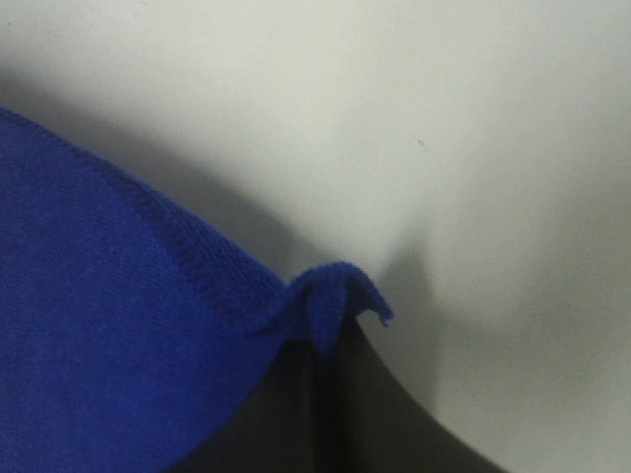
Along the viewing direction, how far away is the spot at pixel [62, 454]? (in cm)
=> The depth is 16.5cm.
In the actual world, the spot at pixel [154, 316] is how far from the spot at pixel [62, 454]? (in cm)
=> Looks like 5.3cm.
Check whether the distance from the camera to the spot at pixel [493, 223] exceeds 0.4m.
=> No.
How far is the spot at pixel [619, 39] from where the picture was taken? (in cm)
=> It's roughly 14.3cm from the lens.
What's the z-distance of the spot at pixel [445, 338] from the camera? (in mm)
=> Close to 153mm.
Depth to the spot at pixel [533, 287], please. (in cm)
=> I'd estimate 14.8cm.
